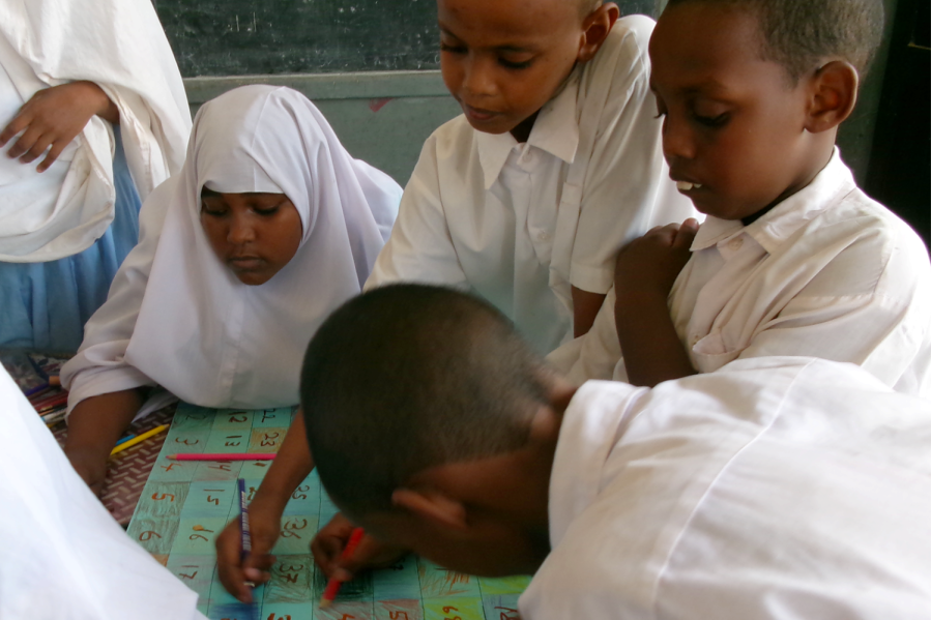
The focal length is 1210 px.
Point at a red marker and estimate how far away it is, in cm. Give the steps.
Location: (342, 560)
Edge pixels: (321, 607), (359, 527)
Size in pixels = √((359 − 321)² + (607 − 527)²) = 89 px
Real size ≈ 8.4 cm
Depth = focal length × real size / size in pixels = 1210 × 8.4 / 89 = 114.2 cm
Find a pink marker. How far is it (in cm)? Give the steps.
Location: (219, 456)
Edge pixels: (168, 458), (273, 455)
Size in pixels = √((273 − 168)² + (458 − 455)²) = 105 px
Real size ≈ 12.0 cm
Depth = focal length × real size / size in pixels = 1210 × 12.0 / 105 = 138.3 cm
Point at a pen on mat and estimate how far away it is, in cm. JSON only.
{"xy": [245, 541], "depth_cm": 118.7}
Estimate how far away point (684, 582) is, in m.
0.76
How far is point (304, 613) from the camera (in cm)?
113.4
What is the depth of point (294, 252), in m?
1.55
